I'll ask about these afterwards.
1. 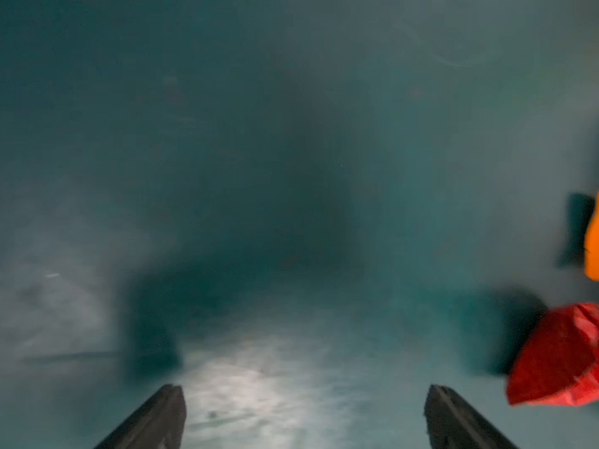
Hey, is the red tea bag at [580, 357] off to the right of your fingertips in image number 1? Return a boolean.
True

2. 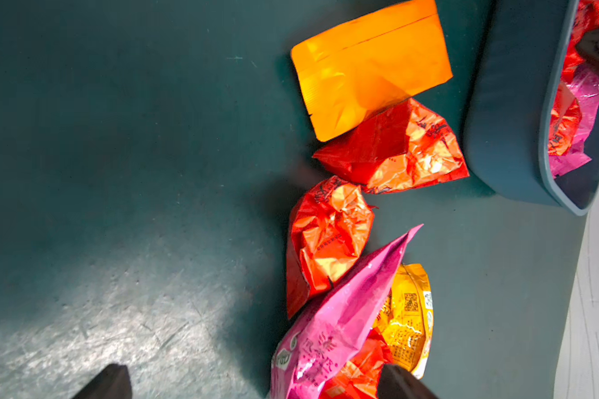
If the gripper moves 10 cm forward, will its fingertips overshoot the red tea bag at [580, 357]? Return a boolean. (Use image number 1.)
True

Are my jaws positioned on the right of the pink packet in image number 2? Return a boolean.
False

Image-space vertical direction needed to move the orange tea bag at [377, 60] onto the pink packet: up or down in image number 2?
Down

